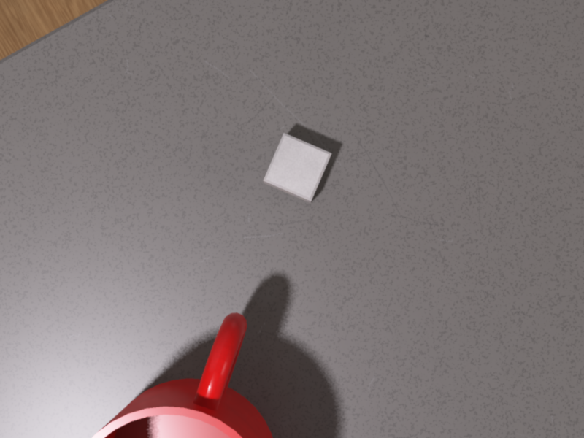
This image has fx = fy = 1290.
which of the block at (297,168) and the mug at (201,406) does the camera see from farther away block
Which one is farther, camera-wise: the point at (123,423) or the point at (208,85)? point at (208,85)
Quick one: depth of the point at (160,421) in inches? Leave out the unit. 23.2
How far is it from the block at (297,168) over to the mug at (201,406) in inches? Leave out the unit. 5.0
